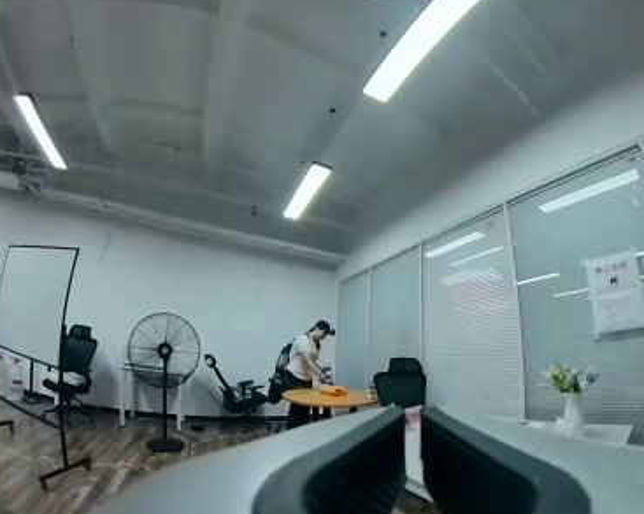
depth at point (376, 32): 1.9 metres
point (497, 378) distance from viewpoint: 1.5 metres
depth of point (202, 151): 3.7 metres
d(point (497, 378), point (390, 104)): 2.7 metres
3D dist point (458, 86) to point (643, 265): 2.2 metres
